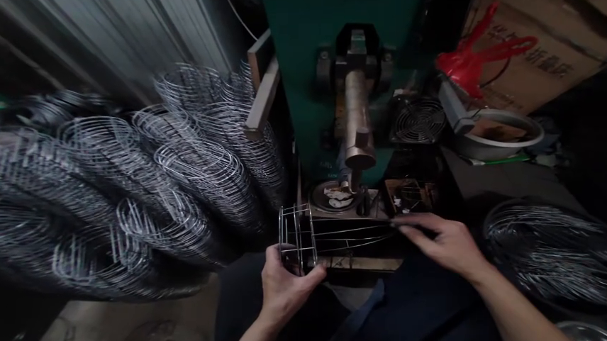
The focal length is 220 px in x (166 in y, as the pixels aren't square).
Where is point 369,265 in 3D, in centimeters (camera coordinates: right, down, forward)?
(25.2, 47.8, 77.4)

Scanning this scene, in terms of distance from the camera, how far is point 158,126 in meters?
0.755

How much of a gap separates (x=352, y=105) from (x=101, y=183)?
78.4 cm

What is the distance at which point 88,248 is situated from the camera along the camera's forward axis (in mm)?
654

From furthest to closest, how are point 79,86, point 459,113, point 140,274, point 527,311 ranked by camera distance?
point 79,86
point 140,274
point 459,113
point 527,311

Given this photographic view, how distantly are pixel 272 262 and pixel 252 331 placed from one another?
0.111 metres

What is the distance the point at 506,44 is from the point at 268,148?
682 millimetres

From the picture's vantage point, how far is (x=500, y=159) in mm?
782

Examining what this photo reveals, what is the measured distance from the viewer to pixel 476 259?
24.3 cm

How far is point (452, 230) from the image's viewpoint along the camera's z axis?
10.52 inches

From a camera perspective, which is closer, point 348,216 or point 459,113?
point 459,113

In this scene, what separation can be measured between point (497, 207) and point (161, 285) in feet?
3.539

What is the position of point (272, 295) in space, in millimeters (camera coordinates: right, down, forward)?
(-42, 228, 295)

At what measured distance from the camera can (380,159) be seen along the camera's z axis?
822 mm

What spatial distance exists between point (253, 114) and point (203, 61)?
0.979 m

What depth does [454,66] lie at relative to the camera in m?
0.523

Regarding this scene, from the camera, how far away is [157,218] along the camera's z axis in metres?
0.712

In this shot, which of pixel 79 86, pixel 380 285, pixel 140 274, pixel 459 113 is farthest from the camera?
pixel 79 86

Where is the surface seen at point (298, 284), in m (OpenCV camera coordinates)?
(-0.007, 0.214, 0.300)

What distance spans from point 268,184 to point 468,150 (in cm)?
81.1

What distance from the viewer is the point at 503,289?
22.0 centimetres

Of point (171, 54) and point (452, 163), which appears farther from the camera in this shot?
point (171, 54)
